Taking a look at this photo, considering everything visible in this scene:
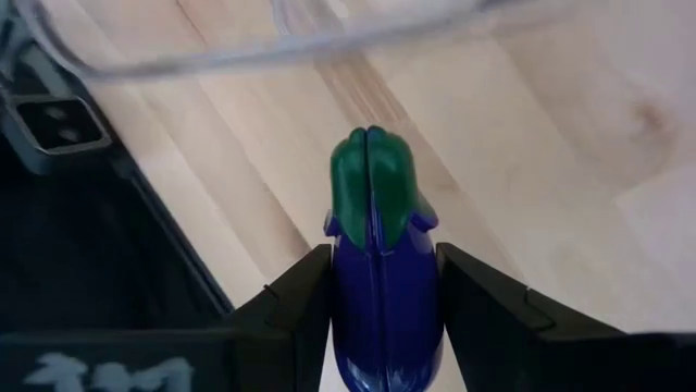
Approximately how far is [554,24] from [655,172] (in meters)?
0.067

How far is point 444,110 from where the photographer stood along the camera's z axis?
0.157 metres

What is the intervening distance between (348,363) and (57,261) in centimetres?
57.3

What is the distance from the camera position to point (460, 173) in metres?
0.161

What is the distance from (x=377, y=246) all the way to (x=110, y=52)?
256mm

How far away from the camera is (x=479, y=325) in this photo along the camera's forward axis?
76mm

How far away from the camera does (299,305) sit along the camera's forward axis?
67 mm

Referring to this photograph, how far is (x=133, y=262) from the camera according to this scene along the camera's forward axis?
52.6cm

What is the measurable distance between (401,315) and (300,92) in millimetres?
136

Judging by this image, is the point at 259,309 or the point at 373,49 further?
the point at 373,49

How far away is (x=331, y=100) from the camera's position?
0.179 metres

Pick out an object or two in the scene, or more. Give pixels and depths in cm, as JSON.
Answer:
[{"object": "blue-purple eggplant", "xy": [383, 277], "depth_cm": 8.3}]

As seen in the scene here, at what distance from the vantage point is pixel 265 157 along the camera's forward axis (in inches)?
8.11

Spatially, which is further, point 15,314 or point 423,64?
point 15,314

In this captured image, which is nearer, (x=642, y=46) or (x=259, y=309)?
(x=259, y=309)

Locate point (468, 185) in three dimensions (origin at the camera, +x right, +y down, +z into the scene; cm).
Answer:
(5.4, -0.5, 16.1)

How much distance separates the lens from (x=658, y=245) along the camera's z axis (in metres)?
0.137

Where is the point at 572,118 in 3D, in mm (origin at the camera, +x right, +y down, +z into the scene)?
(88, -31, 137)
